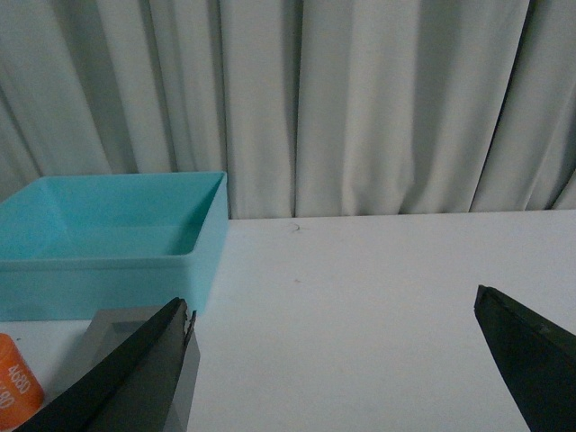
From the viewpoint of this photo, the spot at pixel (385, 374) is 383 millimetres away.
From the camera's viewpoint, the closer of the spot at pixel (40, 408) and the spot at pixel (236, 209) is the spot at pixel (40, 408).
The difference in camera distance, the spot at pixel (424, 163) minus the spot at pixel (505, 58), is 112 millimetres.
Seen from the camera, the spot at pixel (186, 144) lies at a depth of 569 millimetres.
The estimated depth of the spot at pixel (94, 14) from the camera is 481 millimetres.
